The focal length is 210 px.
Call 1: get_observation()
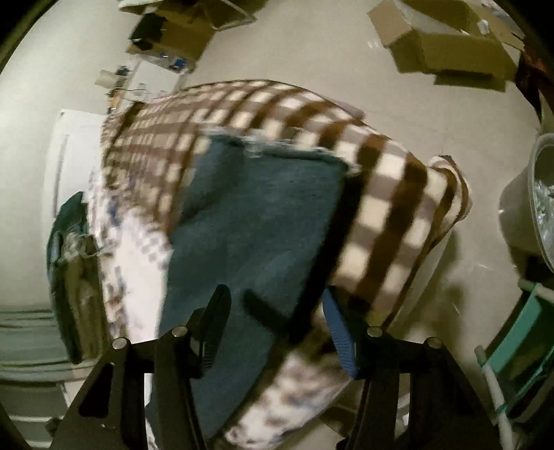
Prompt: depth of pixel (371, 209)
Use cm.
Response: Measured from the camera, pixel (371, 209) is 12 centimeters away.

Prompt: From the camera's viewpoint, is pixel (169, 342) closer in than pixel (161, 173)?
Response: yep

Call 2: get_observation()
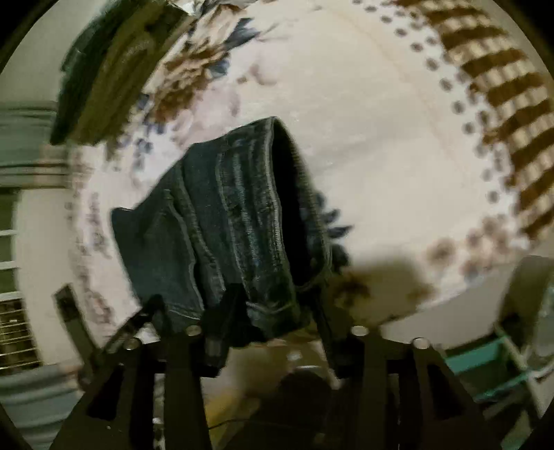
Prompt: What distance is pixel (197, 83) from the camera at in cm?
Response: By my estimate, pixel (197, 83) is 21 centimeters from the camera.

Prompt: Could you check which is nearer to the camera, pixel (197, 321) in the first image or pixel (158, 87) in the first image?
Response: Out of pixel (197, 321) in the first image and pixel (158, 87) in the first image, closest to the camera is pixel (197, 321) in the first image.

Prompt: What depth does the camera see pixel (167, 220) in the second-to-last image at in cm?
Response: The distance from the camera to pixel (167, 220) in the second-to-last image is 23 centimeters.

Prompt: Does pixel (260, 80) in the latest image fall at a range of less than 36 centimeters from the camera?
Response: yep

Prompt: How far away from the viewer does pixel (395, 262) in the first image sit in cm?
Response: From the lens, pixel (395, 262) in the first image is about 11 centimeters away.

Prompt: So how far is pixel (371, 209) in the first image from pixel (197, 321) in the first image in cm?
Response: Pixel (371, 209) in the first image and pixel (197, 321) in the first image are 11 centimeters apart.

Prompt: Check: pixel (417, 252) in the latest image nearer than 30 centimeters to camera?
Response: yep

